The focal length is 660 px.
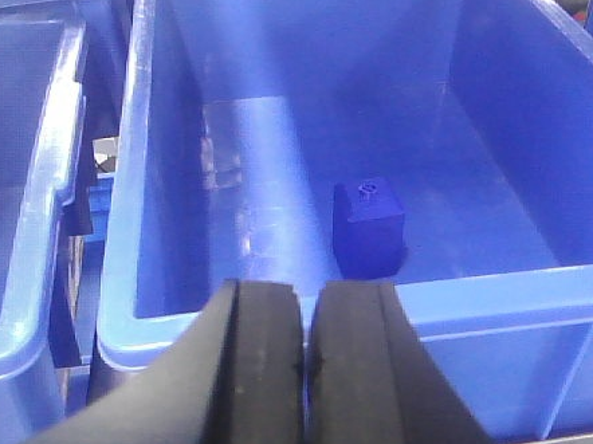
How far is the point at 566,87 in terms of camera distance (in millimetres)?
517

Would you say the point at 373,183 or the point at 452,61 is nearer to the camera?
the point at 373,183

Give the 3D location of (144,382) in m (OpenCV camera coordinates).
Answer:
(-0.019, 0.020, 0.085)

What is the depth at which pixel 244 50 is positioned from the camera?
2.303ft

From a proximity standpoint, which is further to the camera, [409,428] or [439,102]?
[439,102]

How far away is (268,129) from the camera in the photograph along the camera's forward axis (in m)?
0.706

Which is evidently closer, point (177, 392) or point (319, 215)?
point (177, 392)

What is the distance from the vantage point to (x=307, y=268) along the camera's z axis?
553mm

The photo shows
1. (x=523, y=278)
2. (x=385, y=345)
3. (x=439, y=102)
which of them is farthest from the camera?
(x=439, y=102)

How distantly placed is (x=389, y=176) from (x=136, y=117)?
0.295 meters

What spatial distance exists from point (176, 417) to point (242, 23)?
25.57 inches

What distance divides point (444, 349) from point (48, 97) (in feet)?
1.009

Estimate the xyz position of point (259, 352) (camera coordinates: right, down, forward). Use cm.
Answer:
(-0.6, 2.0, 10.2)

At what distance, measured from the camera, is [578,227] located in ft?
1.697

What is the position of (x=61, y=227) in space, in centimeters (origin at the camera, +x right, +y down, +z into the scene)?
(-13.5, 0.3, 38.3)

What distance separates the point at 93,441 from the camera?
0.231 feet

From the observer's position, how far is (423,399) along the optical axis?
0.088 m

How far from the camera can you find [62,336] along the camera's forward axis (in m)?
0.415

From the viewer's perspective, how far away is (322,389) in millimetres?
89

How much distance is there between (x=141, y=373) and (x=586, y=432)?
16.77 inches

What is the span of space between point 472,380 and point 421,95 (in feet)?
1.465

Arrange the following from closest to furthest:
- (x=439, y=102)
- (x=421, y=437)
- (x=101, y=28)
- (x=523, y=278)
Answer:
(x=421, y=437) < (x=523, y=278) < (x=101, y=28) < (x=439, y=102)
